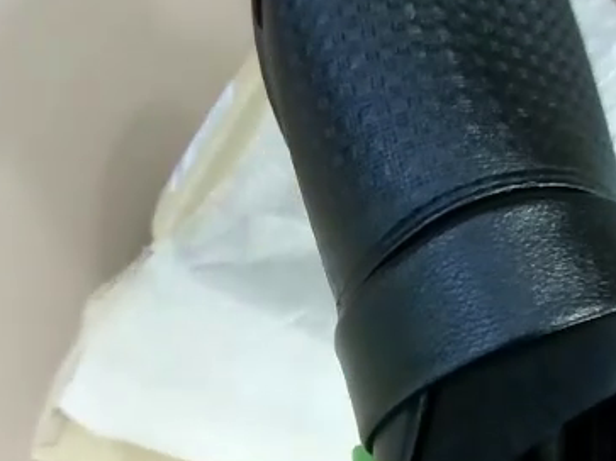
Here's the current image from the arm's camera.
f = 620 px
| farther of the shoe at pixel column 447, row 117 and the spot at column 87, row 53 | spot at column 87, row 53 |
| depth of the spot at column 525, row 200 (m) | 0.10 |
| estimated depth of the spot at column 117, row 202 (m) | 0.35 |
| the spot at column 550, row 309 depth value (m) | 0.09 |
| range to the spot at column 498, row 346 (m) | 0.09 |
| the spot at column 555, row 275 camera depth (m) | 0.09 |
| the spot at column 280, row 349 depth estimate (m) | 0.26 |
